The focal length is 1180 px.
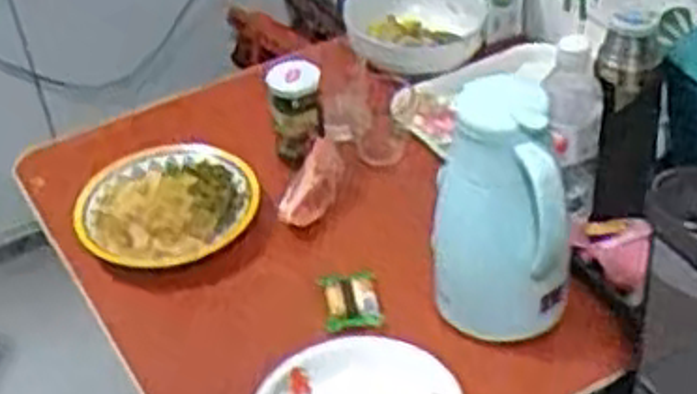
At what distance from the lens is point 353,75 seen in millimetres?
1427

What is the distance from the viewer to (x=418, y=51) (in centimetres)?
144.2

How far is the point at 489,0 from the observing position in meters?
1.542

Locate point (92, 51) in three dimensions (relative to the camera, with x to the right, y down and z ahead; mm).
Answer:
(-400, -227, 1872)

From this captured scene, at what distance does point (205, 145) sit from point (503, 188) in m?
0.424

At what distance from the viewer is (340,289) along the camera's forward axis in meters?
1.195

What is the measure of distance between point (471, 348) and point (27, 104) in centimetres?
93.2

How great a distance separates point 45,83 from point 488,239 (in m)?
0.929

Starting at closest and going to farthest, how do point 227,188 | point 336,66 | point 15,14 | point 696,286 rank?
1. point 696,286
2. point 227,188
3. point 336,66
4. point 15,14

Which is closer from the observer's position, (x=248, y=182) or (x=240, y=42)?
(x=248, y=182)

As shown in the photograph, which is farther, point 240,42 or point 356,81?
point 240,42

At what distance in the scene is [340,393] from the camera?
1.077m

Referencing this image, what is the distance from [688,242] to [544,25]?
2.156 feet

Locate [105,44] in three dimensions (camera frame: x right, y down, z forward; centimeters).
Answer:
(-38.0, -23.9, 187.3)

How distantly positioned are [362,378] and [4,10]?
3.311 feet

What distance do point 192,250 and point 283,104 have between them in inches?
8.21

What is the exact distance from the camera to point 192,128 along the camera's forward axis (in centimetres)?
140.7

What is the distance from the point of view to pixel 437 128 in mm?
1359

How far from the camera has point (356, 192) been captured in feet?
4.457

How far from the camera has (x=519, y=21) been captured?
151.8cm

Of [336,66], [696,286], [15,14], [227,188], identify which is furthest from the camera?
[15,14]

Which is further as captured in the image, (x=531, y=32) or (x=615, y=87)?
(x=531, y=32)

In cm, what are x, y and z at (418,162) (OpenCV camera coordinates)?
(8.2, -4.0, 136.6)
